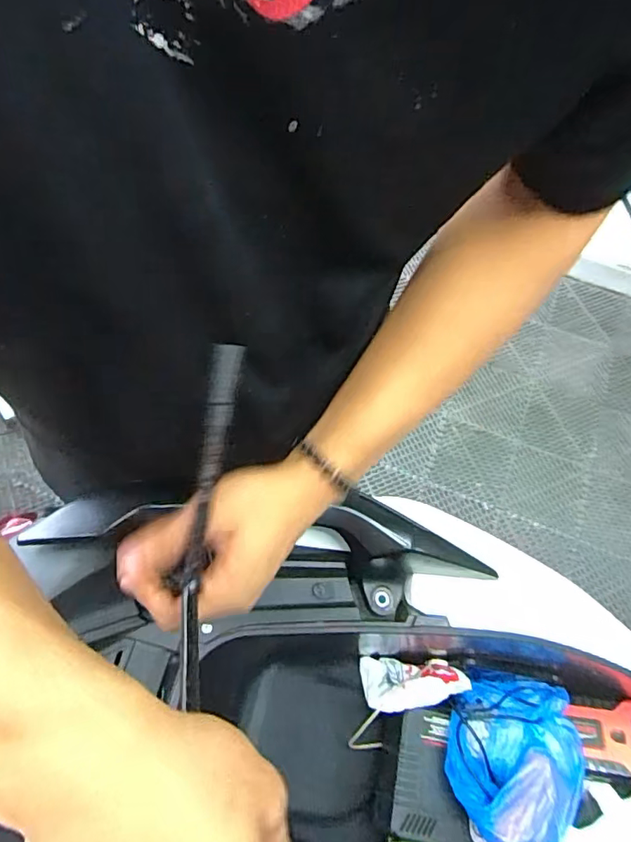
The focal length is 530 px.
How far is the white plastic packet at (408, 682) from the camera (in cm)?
58.3
